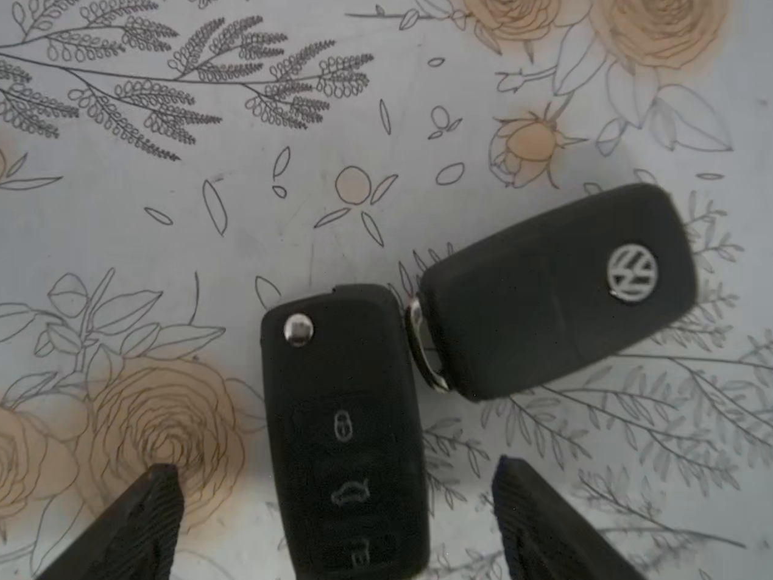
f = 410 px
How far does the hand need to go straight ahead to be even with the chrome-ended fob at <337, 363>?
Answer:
About 0.5 centimeters, forward only.
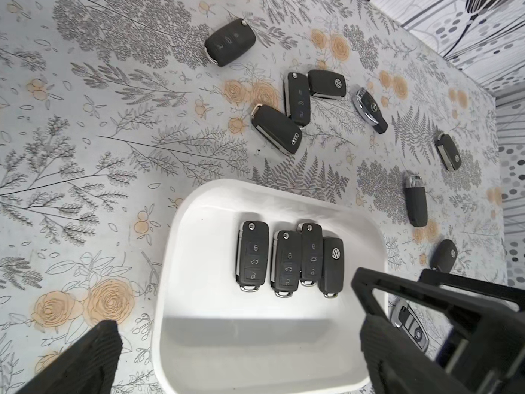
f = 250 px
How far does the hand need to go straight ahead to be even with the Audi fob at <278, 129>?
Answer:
About 23.5 centimeters, forward only.
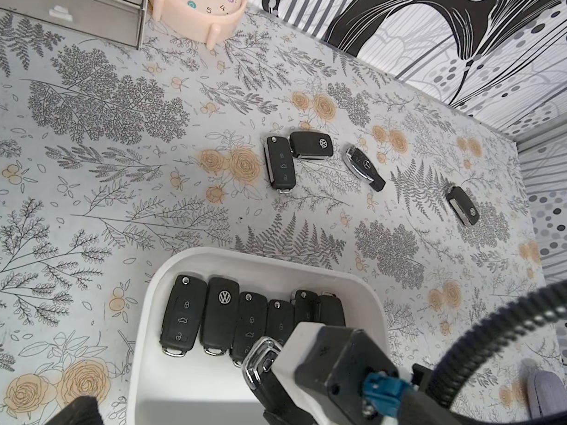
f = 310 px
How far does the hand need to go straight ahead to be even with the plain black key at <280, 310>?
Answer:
About 19.9 centimeters, forward only.
